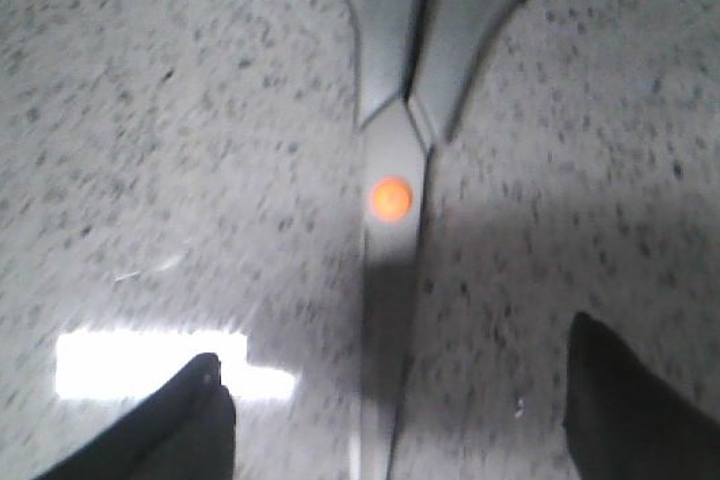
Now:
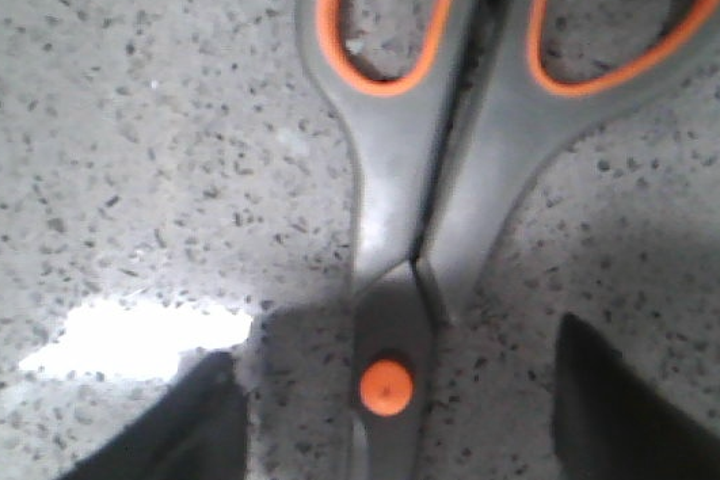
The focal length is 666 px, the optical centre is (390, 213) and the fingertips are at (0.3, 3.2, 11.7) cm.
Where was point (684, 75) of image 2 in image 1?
out of view
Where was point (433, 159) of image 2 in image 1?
[415, 18]
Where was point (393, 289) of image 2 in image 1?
[390, 120]
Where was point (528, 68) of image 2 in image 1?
out of view
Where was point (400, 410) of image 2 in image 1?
[402, 214]
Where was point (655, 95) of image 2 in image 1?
out of view
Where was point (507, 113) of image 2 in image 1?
out of view
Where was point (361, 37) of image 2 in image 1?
out of view
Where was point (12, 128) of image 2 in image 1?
[87, 23]
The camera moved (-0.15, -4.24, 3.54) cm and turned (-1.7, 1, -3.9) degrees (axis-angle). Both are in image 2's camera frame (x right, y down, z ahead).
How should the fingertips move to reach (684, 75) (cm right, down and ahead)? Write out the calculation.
Same point in image 1: out of view, so can't triangulate
Depth ≈ 12.4 cm
Right of the camera = (x - centre x) · depth / focal length = (684 - 390) · 12.4 / 666 = 5.5 cm
Down from the camera = (y - centre y) · depth / focal length = (75 - 213) · 12.4 / 666 = -2.6 cm
Offset = (right, down, depth) - fingertips = (5.5, -2.6, 12.4) - (0.3, 3.2, 11.7) = (5.2, -5.8, 0.7) cm
Between the fingers? no
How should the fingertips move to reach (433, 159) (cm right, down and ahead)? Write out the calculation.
Same point in image 1: (415, 18)
Lens distortion: small
Without the rotation = (415, 18) rotated by (1.7, -1, 3.9) degrees = (418, -2)
Disparity in y = -2 - 159 = -161 px
Pixels from centre = -2 - 213 = -215 px
Depth = (focal length · move down - pixels from centre · move ahead) / disparity = (666 · (-4.24) - (-215) · 3.54) / (-161) = (-2823.84 - (-761.1)) / (-161) = -2062.74 / (-161) = 12.8 cm
Right of the camera = (x - centre x) · depth / focal length = (433 - 390) · 12.8 / 666 = 0.8 cm
Down from the camera = (y - centre y) · depth / focal length = (159 - 213) · 12.8 / 666 = -1.0 cm
Offset = (right, down, depth) - fingertips = (0.8, -1.0, 12.8) - (0.3, 3.2, 11.7) = (0.5, -4.2, 1.1) cm
Between the fingers? no
